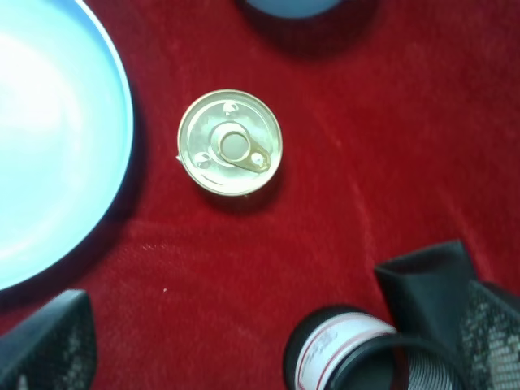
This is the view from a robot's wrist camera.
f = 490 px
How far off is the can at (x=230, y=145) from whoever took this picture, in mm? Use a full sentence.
The distance between the lens and the can at (x=230, y=145) is 310 mm.
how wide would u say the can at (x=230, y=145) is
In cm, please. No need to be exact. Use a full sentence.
The breadth of the can at (x=230, y=145) is about 7 cm.
